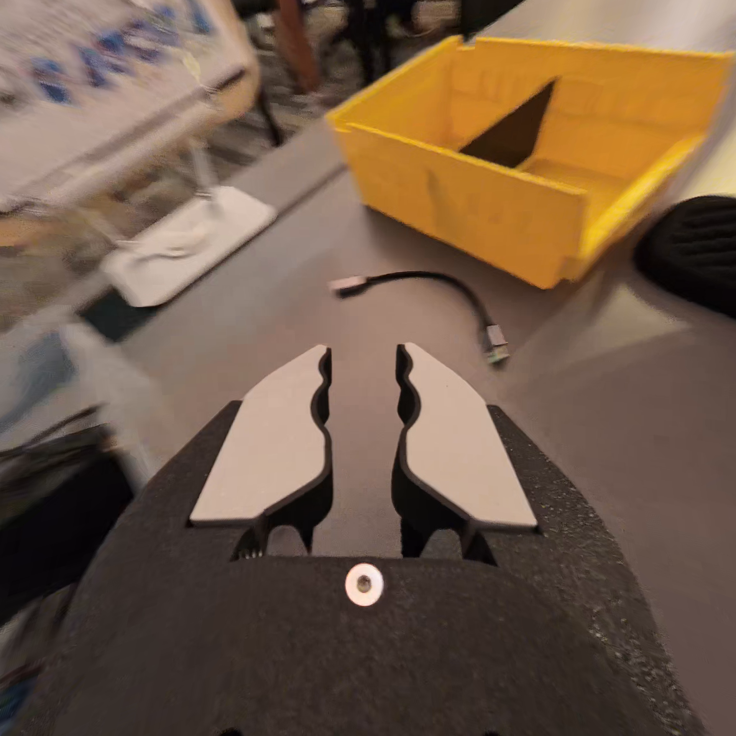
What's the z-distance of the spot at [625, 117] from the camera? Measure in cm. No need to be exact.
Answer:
31 centimeters
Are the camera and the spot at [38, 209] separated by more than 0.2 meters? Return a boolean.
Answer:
True
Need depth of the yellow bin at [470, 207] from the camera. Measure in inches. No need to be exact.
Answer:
11 inches
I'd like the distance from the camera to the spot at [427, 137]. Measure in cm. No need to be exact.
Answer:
43 centimeters
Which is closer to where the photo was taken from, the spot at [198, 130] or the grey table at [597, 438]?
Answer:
The grey table at [597, 438]
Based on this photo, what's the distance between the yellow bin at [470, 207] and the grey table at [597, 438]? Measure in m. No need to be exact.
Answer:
0.22 meters
